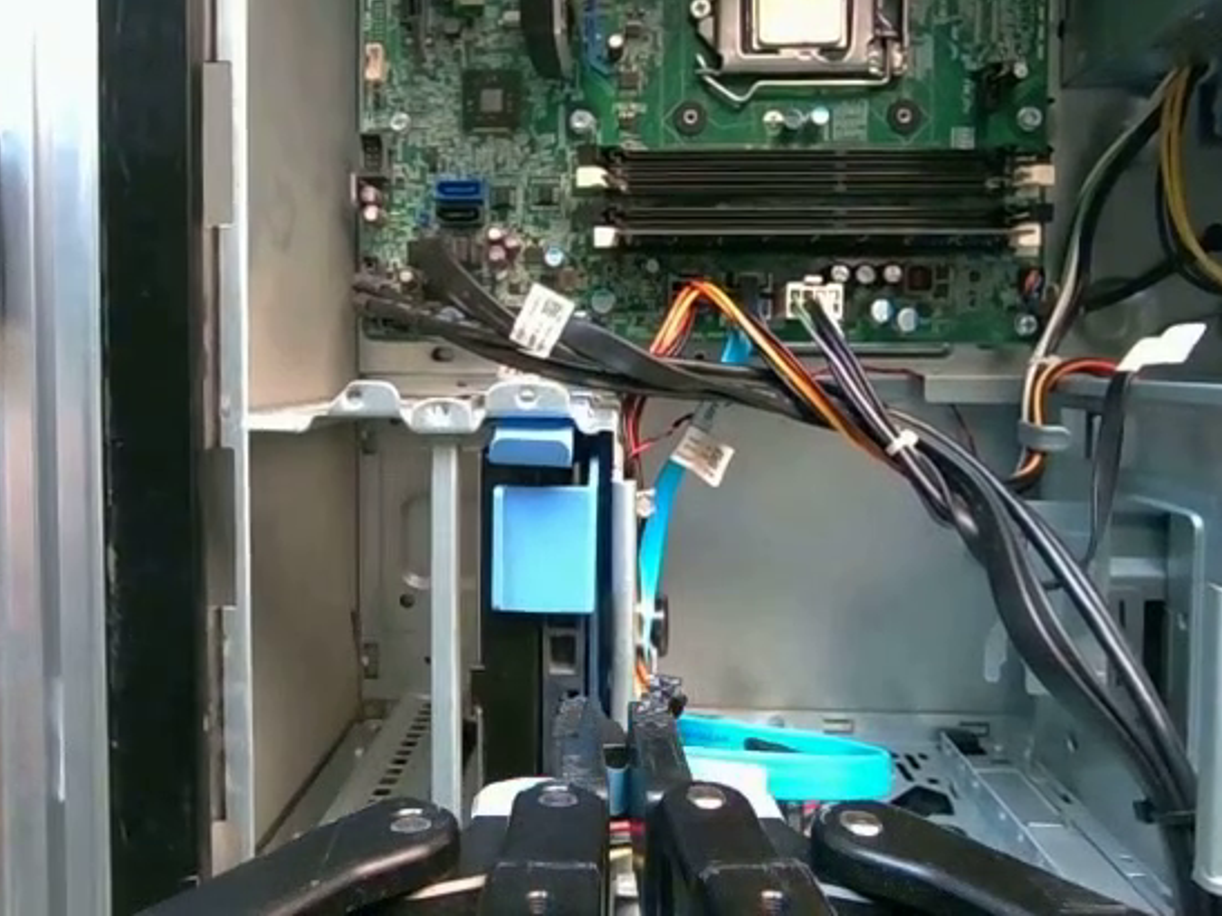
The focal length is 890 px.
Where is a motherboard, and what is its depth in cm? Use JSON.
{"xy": [740, 92], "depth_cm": 31.4}
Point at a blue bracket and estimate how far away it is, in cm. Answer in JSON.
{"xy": [541, 541], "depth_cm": 18.3}
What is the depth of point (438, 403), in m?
0.18
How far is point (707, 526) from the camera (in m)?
0.34
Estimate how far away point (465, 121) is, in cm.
31.9
